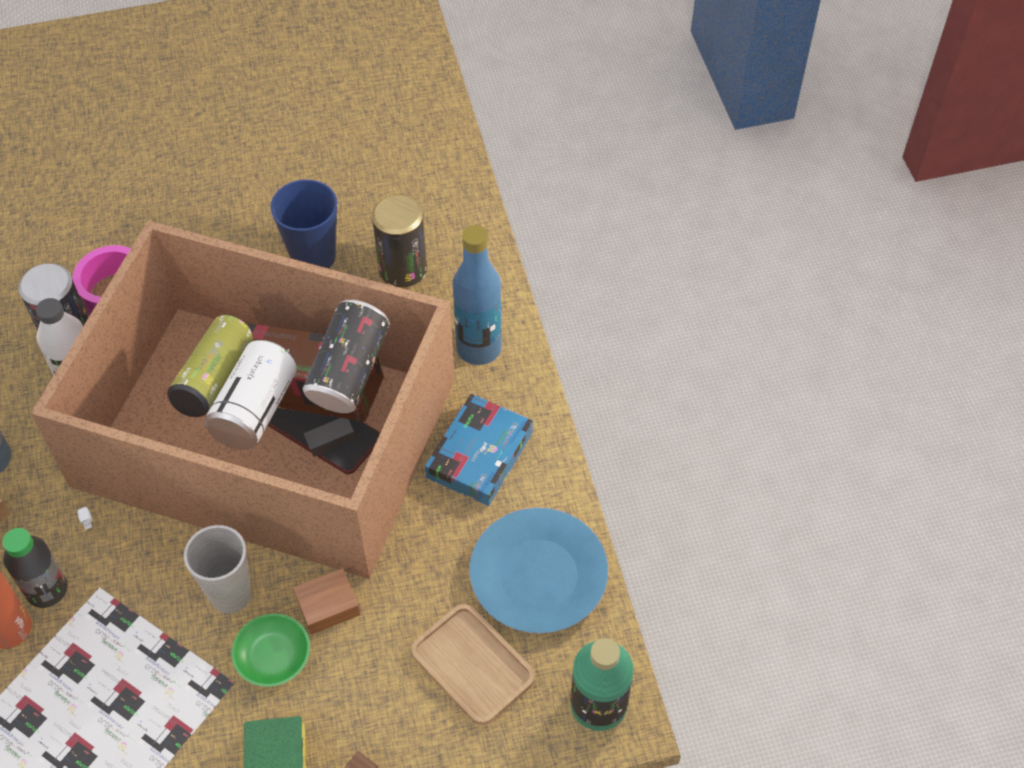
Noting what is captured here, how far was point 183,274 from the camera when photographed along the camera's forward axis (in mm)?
1886

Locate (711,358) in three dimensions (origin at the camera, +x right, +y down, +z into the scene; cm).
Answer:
(41.7, -5.3, 307.0)

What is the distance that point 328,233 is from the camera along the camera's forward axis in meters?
1.93

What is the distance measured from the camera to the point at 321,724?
1647 millimetres

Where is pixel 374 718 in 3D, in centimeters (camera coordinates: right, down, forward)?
(-15.5, 37.6, 165.0)

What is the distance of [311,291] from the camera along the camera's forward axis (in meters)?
1.82

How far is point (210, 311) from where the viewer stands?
194.0 cm

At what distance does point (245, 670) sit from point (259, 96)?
0.91 metres

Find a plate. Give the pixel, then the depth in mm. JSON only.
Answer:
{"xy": [538, 570], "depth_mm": 1747}

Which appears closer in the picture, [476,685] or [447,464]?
[476,685]

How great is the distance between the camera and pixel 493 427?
182.6 centimetres

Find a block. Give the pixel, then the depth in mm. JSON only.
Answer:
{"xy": [327, 601], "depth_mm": 1699}

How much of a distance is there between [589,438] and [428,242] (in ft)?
3.35

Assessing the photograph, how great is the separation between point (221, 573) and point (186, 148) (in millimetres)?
700

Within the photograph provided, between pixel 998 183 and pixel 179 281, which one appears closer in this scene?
pixel 179 281

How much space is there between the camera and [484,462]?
1799 millimetres

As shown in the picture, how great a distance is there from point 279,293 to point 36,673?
53.8 cm

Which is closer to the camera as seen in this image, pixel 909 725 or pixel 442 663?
pixel 442 663

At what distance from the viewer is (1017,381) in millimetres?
3036
